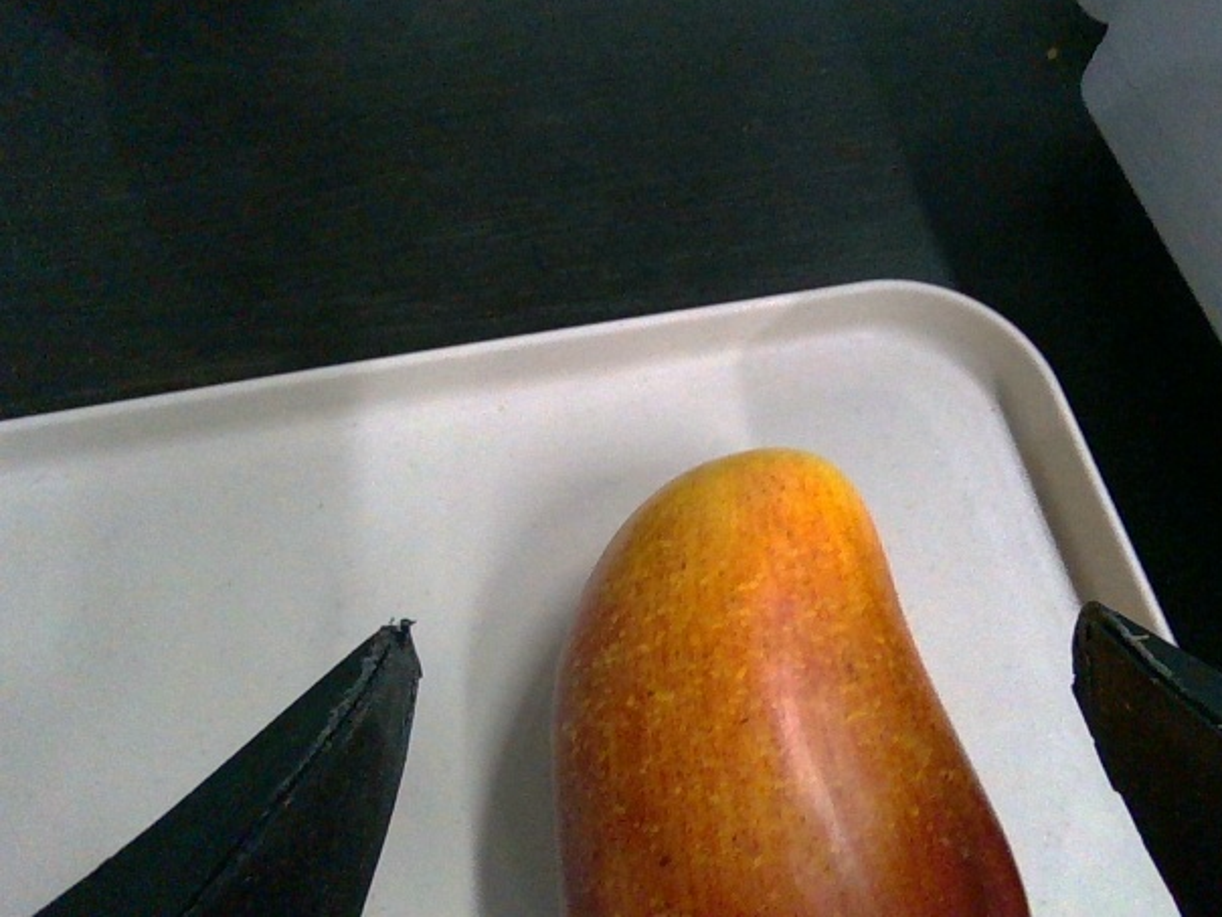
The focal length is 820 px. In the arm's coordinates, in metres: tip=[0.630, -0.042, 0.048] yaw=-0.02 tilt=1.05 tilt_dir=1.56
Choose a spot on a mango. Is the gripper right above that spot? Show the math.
Mango: pixel (779, 705)
Going straight down, the gripper lands at: (733, 645)
Error right in the picture ≈ 0.005 m
Error up in the picture ≈ -0.008 m
Picture right, in the arm's axes = (cos(yaw), sin(yaw)) = (cos(-0.02), sin(-0.02)) = (1.000, -0.020)
Picture up, in the arm's axes = (-sin(yaw), cos(yaw)) = (0.020, 1.000)
Move = error right × picture right + error up × picture up = 0.005 × (1.000, -0.020) + (-0.008) × (0.020, 1.000) = (0.005, -0.008) m
Goal = tip + move = (0.630, -0.042) + (0.005, -0.008) = (0.635, -0.050) m
Distance to move = √(0.005² + (-0.008)²) = 0.009 m
Lined up (within 0.02 m)? 0.009 < 0.02, so yes
